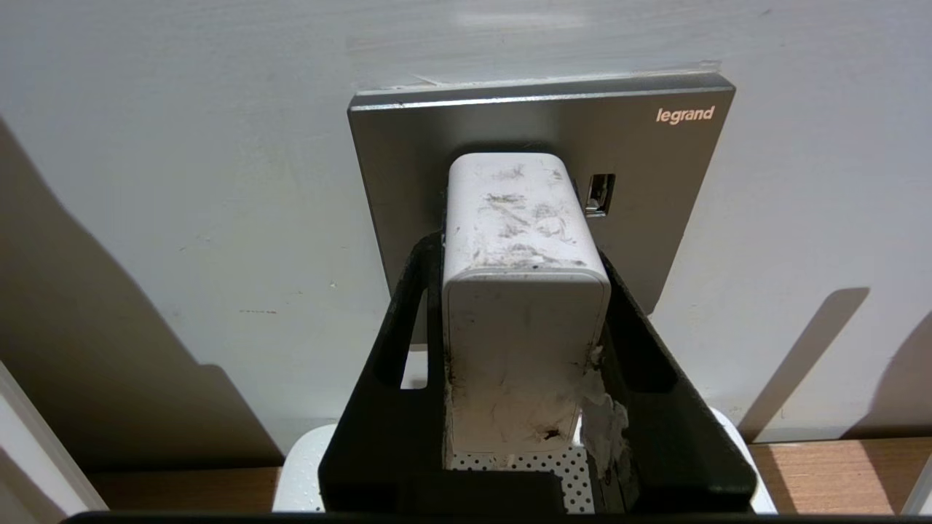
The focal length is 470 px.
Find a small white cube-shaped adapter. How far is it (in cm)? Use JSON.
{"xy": [526, 279], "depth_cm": 9.1}
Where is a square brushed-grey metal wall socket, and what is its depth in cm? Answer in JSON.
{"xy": [629, 128], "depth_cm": 11.4}
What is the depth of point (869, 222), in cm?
14.5
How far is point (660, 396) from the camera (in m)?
0.082
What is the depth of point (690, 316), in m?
0.176
